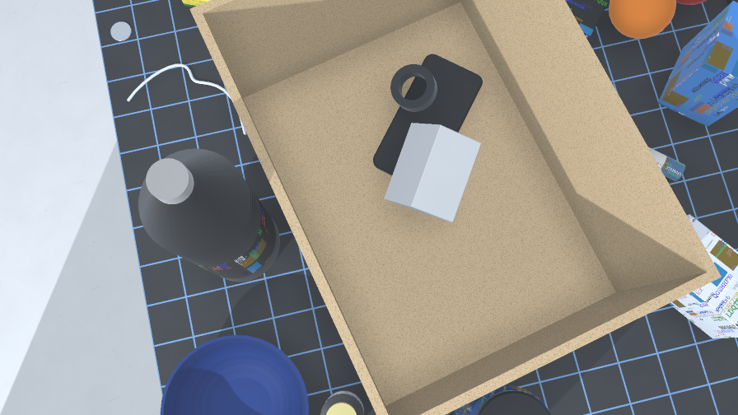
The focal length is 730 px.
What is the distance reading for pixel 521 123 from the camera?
0.840 m

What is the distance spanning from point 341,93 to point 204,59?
0.548ft

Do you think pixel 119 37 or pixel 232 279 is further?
pixel 119 37

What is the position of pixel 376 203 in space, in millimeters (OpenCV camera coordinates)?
(9, -4, 820)

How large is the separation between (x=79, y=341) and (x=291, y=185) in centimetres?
86.2

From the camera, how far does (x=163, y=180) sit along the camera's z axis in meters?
0.508

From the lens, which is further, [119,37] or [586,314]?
[119,37]

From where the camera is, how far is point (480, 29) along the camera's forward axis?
84.3 cm

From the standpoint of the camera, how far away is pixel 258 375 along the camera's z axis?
2.561 feet

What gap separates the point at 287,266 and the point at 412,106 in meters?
0.227

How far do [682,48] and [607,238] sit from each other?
0.274 meters

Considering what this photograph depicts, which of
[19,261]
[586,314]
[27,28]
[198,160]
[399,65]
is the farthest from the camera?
[27,28]

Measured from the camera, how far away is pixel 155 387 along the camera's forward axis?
56.97 inches

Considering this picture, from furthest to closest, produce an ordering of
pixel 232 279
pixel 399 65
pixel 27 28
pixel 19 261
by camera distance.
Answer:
pixel 27 28, pixel 19 261, pixel 399 65, pixel 232 279

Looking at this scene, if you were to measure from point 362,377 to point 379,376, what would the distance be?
0.218 metres

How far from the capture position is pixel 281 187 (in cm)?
60.1

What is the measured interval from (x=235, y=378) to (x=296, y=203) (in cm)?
20.2

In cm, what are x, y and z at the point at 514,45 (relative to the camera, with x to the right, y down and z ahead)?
(15.4, -17.1, 76.8)

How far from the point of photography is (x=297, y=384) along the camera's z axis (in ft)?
2.458

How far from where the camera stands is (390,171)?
81.9 centimetres

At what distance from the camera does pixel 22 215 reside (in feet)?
4.958

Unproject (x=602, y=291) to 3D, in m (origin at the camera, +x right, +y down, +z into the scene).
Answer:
(0.259, 0.093, 0.803)

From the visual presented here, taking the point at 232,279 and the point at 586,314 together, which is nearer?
the point at 586,314
